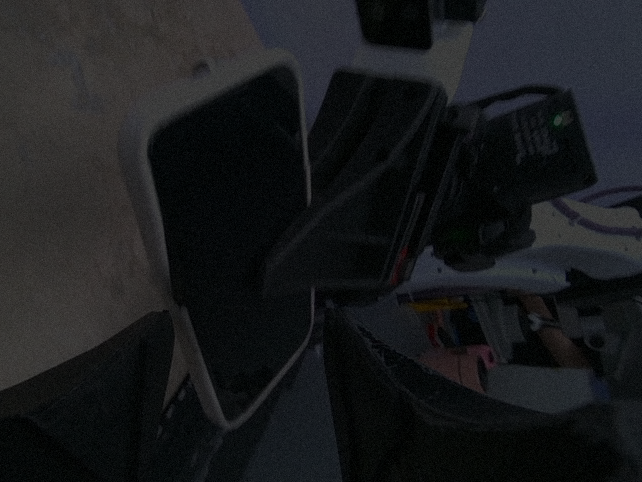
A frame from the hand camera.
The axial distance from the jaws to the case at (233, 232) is 1.0 in.
